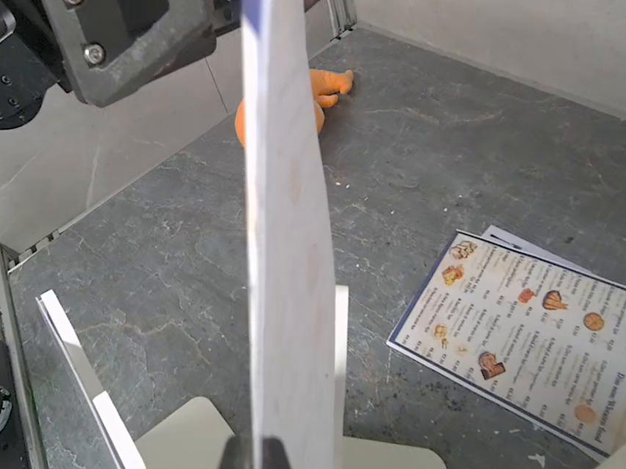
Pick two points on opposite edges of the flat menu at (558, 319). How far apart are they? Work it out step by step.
Physical size: about 14.3 cm
Edge pixels: (510, 409), (585, 270)
Size in pixels = sqrt((585 - 510)^2 + (409 - 270)^2) = 158 px
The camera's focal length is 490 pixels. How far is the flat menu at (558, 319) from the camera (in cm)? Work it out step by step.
Depth = focal length * physical size / size in pixels = 490 * 14.3 / 158 = 44.3 cm
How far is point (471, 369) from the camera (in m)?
0.426
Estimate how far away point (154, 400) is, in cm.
50.9
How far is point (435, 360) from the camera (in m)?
0.440
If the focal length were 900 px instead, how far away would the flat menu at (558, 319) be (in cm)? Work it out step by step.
Depth = focal length * physical size / size in pixels = 900 * 14.3 / 158 = 81.5 cm
